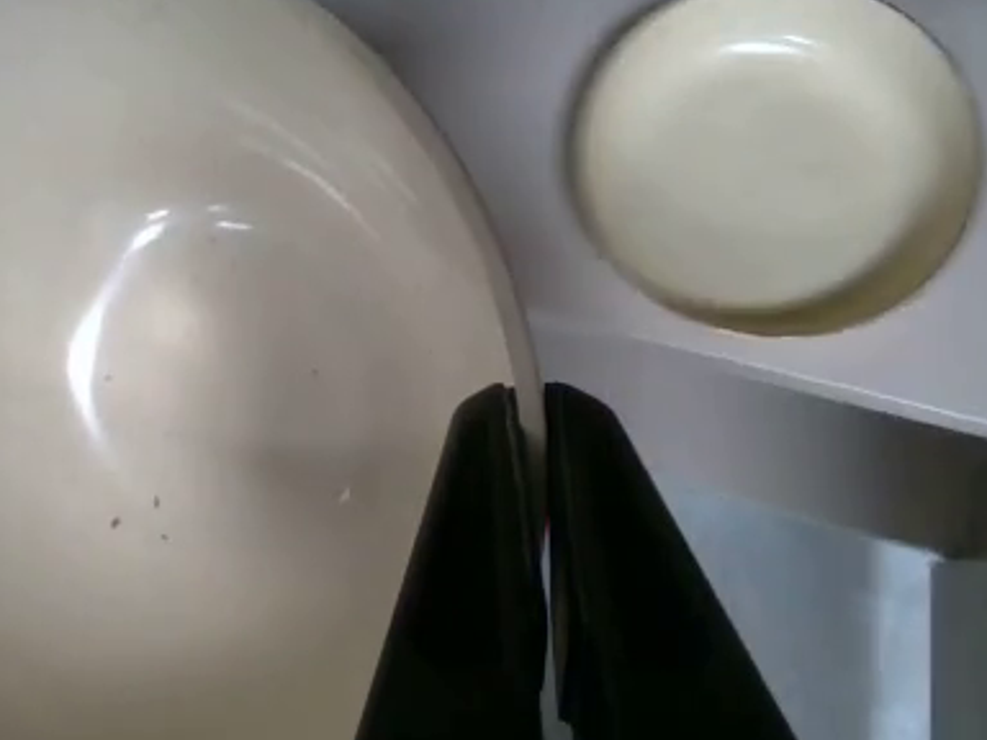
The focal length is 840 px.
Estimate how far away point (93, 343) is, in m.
0.185
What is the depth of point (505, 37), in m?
0.364
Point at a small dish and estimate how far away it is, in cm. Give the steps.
Position in the image: (777, 147)
Opposite edges: (569, 155), (980, 155)
Apparent size = 980 - 569 = 411 px
True size ≈ 16.0 cm
Depth = focal length * true size / apparent size = 840 * 16.0 / 411 = 32.7 cm
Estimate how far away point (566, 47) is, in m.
0.361
